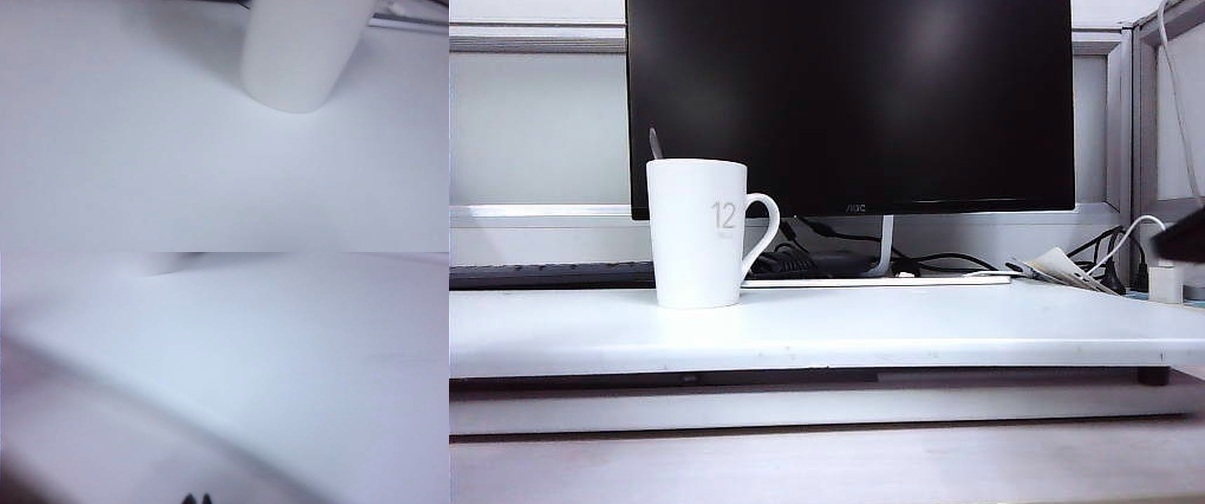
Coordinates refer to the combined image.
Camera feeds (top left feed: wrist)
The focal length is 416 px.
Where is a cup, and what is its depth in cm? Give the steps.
Location: (306, 28)
Edges: (249, 10), (362, 32)
Size in the image = √((362 − 249)² + (32 − 10)²) = 115 px
Physical size ≈ 7.4 cm
Depth = focal length × physical size / size in the image = 416 × 7.4 / 115 = 26.8 cm
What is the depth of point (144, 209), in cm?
20.0
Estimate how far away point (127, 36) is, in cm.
31.2
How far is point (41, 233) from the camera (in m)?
0.18
